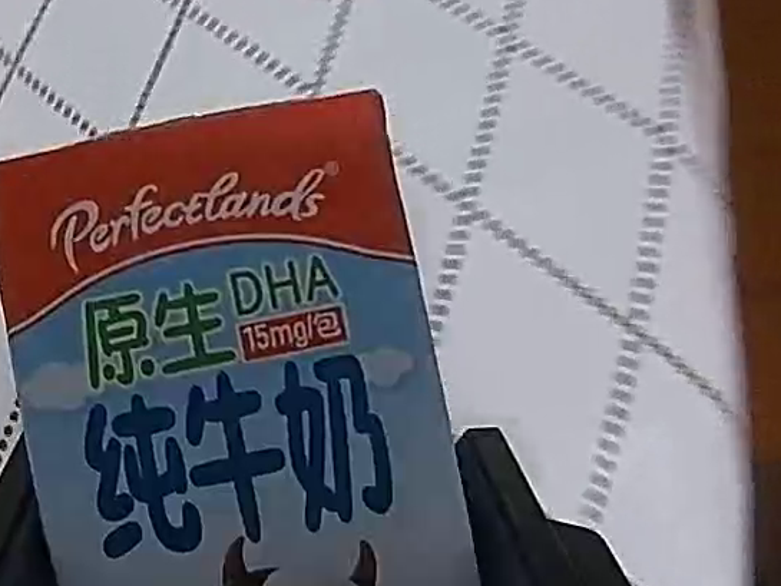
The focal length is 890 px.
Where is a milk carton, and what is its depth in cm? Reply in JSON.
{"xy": [215, 317], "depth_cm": 9.5}
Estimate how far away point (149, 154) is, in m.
0.099
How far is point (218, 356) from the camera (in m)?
0.094
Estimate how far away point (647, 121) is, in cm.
26.0
